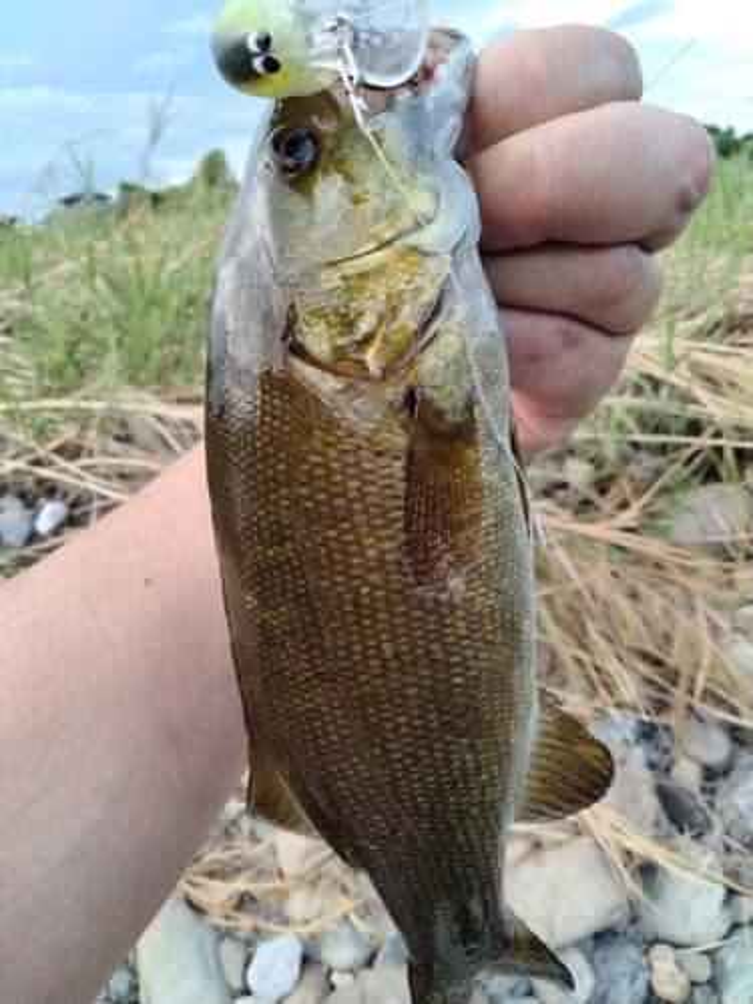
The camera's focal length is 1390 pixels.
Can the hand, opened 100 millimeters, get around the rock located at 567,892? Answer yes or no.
Yes.
